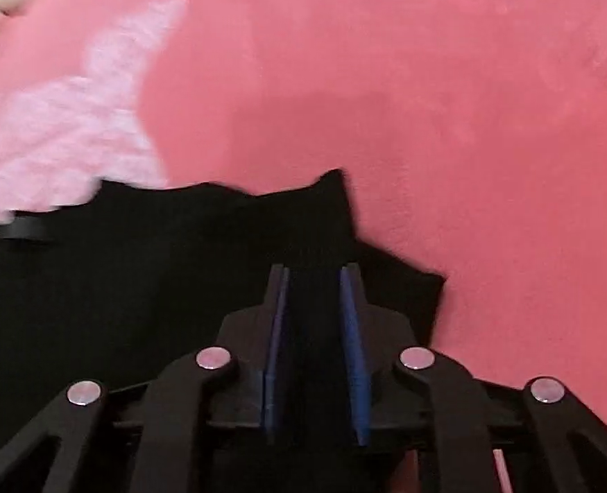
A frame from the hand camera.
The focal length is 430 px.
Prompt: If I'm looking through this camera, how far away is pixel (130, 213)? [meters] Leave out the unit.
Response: 0.212

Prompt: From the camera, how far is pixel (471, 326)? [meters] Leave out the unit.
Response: 0.168

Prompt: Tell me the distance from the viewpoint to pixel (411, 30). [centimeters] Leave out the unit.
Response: 25.2

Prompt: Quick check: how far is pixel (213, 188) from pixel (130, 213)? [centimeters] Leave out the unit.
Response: 5.0

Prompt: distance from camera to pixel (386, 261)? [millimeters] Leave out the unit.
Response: 176

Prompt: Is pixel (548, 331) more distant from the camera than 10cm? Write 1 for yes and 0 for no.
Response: 1

